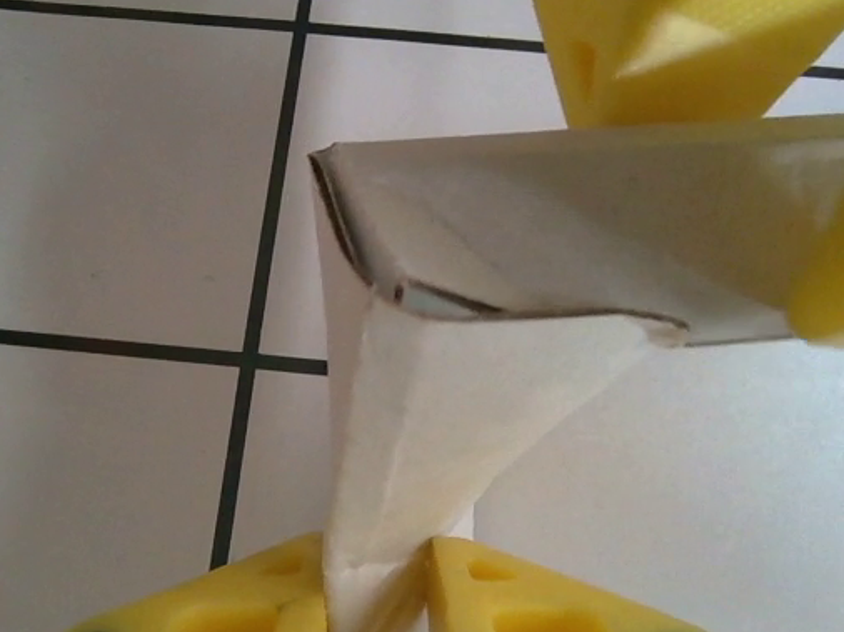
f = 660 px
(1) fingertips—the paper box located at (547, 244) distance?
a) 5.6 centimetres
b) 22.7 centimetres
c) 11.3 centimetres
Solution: a
